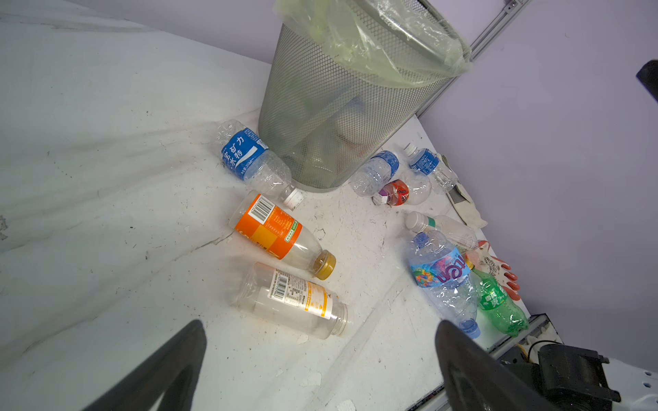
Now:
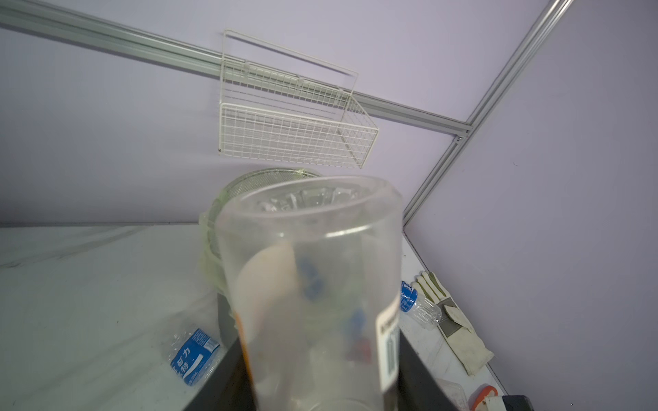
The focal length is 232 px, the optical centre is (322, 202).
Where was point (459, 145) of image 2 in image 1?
[509, 14]
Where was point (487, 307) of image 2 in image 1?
[491, 185]
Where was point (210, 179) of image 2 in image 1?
out of view
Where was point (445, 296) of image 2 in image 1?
[453, 176]
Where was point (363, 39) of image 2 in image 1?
out of view
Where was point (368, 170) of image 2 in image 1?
hidden
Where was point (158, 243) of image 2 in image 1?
[175, 51]
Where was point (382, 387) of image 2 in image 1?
moved
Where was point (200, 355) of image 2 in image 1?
[255, 147]
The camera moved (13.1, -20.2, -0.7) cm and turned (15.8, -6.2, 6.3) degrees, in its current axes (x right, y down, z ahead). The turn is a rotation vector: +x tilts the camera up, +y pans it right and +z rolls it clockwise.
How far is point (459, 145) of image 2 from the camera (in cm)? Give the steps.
Match in image 1: (509, 14)
Lens distortion: small, but non-square pixels can throw off triangulation
Depth by eye ≈ 73.2 cm
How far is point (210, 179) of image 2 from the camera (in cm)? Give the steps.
Match in image 1: out of view, so can't triangulate
Depth by eye ≈ 57.4 cm
